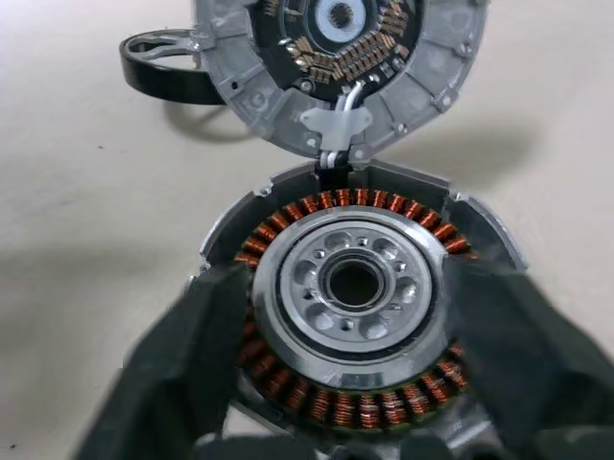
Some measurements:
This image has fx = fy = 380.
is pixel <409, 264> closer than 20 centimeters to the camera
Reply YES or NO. YES
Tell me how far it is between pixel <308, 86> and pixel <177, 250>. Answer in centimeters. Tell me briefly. Somewhere around 7.9 centimeters.
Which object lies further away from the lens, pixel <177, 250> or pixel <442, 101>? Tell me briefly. Pixel <177, 250>.
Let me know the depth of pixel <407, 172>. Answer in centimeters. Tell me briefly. Roughly 12.3 centimeters.
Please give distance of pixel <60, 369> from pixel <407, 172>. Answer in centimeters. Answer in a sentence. My estimate is 13.2 centimeters.
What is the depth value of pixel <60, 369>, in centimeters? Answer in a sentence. The depth is 12.4 centimeters.
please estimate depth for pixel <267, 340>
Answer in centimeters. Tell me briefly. 10.1 centimeters.
